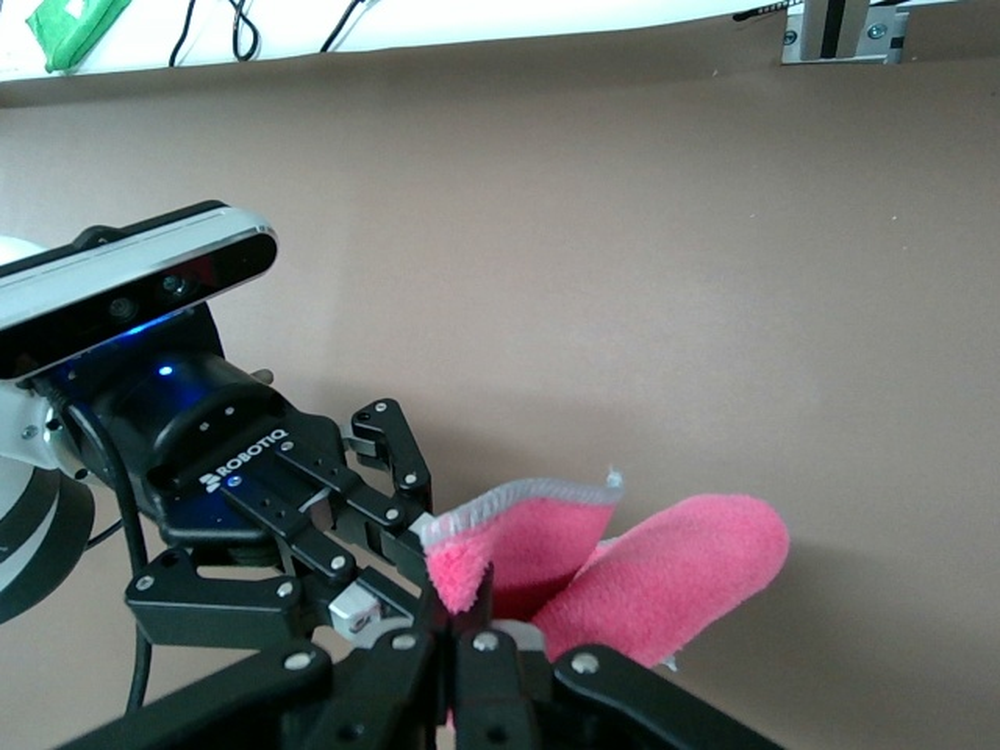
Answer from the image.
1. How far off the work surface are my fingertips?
343 millimeters
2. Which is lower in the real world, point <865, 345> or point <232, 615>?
point <865, 345>
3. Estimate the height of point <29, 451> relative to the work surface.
340 millimeters
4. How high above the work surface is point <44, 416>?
343 millimeters
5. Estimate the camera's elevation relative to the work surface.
494 millimeters
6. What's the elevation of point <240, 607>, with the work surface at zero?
332 millimeters
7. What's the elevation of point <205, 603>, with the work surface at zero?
336 millimeters
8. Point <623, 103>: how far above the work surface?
0 millimeters
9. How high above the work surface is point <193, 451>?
317 millimeters
